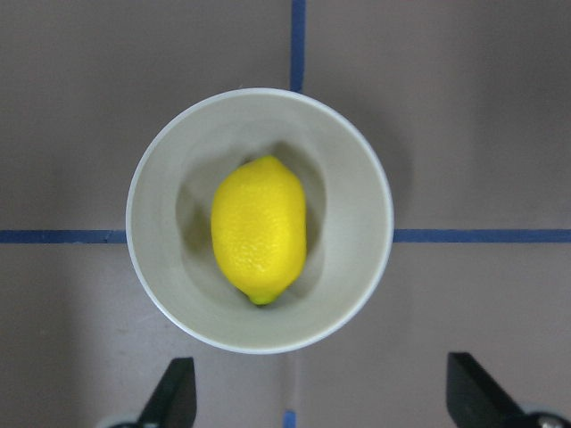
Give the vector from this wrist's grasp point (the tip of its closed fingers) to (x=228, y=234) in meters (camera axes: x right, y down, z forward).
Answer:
(-0.048, -0.046, 0.086)

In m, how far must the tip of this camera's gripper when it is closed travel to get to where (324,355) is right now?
0.16

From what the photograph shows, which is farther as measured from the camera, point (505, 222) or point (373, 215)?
point (505, 222)

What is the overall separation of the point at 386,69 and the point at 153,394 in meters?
0.25

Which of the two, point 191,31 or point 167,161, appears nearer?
point 167,161

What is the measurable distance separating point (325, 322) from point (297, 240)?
0.170 ft

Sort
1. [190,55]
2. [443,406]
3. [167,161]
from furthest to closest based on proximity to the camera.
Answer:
[443,406] > [190,55] > [167,161]

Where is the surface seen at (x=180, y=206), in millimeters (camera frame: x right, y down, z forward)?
(-72, -3, 270)

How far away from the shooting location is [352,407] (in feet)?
1.03

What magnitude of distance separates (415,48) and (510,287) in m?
0.19

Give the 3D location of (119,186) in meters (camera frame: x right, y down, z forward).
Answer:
(-0.124, -0.018, 0.300)

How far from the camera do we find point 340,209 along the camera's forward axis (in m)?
0.28

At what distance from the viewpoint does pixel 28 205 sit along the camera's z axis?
0.30 metres

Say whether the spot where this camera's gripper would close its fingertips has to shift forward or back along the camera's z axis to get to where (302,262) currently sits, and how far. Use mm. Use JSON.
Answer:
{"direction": "forward", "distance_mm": 104}

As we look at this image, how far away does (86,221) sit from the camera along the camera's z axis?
302 mm

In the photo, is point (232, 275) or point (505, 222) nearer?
point (232, 275)

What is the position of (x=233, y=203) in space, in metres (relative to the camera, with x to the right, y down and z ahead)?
(-0.034, -0.004, 0.245)

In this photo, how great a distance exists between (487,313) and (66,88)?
1.139 ft

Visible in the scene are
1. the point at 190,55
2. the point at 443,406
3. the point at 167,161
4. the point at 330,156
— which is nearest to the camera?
the point at 167,161

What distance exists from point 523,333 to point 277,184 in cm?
22.0

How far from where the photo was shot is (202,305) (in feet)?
0.86

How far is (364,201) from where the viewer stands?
0.25m

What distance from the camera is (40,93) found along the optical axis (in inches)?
11.54

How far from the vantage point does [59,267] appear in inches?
12.02

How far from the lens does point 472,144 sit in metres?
0.29

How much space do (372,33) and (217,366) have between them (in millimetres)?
268

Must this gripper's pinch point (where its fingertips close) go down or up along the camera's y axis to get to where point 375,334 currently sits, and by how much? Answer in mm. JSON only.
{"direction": "down", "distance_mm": 33}
